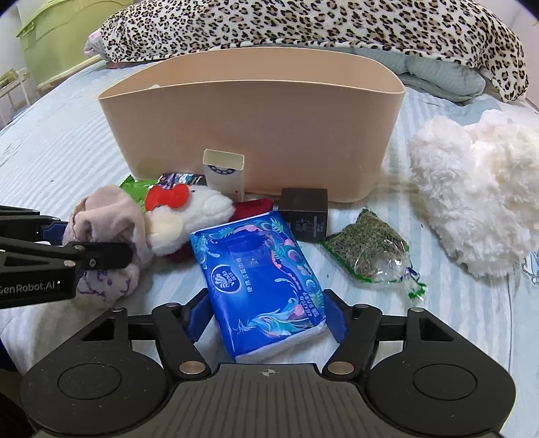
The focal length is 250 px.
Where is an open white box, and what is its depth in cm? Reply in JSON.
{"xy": [223, 171], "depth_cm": 18.3}
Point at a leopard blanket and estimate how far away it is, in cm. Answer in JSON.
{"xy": [303, 26], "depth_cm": 46.5}
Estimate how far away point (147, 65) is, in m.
0.637
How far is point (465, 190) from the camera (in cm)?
16.0
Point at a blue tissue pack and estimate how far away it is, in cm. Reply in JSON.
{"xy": [262, 279], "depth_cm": 13.4}
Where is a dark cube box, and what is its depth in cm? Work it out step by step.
Location: (304, 215)
Opposite edges: (301, 240), (303, 188)
Span in the image = sqrt((303 - 301)**2 + (240 - 188)**2) = 52 px
True span ~ 4.4 cm
Distance from the camera = focal length * true span / span in the image = 250 * 4.4 / 52 = 21.2 cm
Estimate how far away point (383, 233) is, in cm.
18.5
